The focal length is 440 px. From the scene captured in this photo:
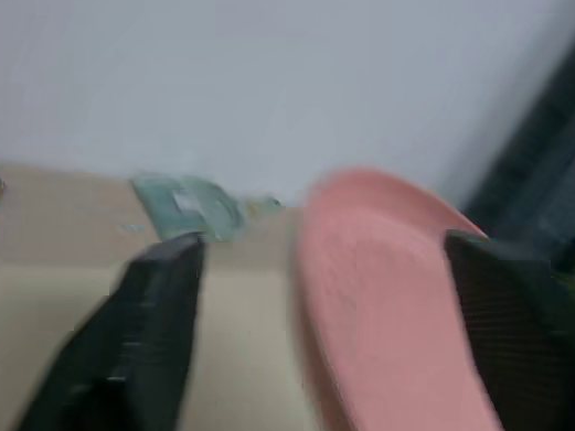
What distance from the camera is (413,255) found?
244mm

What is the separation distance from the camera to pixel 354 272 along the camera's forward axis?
0.204m

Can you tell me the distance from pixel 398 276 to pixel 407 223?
0.042 m

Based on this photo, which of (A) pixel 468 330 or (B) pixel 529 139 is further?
(B) pixel 529 139

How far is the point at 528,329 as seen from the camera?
0.069 metres

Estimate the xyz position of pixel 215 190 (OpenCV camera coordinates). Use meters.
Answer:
(-0.105, -0.037, 0.640)

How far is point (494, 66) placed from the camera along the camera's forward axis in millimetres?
848

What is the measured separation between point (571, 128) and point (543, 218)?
19.0cm

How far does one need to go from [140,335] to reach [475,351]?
0.223 ft

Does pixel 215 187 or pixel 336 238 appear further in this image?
pixel 215 187

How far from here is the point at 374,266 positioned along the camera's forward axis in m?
0.218

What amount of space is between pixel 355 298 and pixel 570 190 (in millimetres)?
898

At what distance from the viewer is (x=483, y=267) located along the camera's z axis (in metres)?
0.086

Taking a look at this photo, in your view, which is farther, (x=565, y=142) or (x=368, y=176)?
(x=565, y=142)

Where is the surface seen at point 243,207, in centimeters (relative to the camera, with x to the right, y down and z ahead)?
(-6.6, -1.2, 64.9)

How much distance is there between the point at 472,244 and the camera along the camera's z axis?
9.2cm

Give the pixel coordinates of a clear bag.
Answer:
[191,204]

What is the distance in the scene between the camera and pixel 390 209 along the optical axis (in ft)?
0.819
